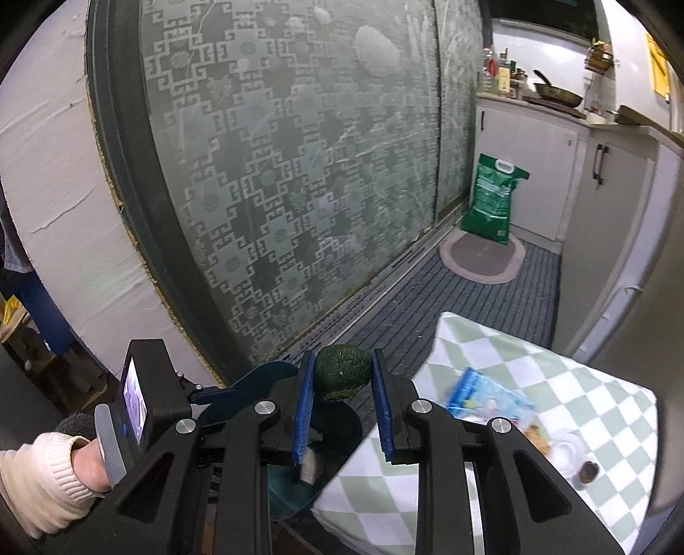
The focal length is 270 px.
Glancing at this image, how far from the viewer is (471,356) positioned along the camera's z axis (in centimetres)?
22.0

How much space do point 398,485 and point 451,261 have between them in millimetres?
1062

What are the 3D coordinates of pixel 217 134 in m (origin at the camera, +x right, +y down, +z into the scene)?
(-0.184, -0.214, 0.322)

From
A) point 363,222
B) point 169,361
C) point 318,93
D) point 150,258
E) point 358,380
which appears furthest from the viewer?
point 363,222

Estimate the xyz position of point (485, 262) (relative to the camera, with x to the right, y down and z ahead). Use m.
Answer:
(0.634, -0.070, 1.061)

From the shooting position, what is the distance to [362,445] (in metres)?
0.162

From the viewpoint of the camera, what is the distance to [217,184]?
36.0cm

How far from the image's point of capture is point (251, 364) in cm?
55.9

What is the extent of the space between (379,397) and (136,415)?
0.168 meters

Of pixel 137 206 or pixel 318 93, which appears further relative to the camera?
pixel 318 93

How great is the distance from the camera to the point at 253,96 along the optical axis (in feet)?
1.092

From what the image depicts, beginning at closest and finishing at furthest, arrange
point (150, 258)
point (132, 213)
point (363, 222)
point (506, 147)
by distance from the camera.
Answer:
point (132, 213), point (150, 258), point (363, 222), point (506, 147)

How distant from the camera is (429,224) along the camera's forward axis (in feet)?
3.427

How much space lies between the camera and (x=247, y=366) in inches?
21.53

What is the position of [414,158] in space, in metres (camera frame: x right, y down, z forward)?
(0.226, -0.376, 0.761)

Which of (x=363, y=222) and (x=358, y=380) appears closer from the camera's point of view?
(x=358, y=380)

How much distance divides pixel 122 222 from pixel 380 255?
2.296ft

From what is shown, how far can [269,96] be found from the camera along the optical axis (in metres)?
0.354

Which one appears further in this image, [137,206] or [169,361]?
[137,206]

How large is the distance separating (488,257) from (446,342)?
3.447 feet

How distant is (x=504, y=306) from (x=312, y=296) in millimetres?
711

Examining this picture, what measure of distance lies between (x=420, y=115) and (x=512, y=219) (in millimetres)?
850

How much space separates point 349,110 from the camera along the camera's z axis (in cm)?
49.3
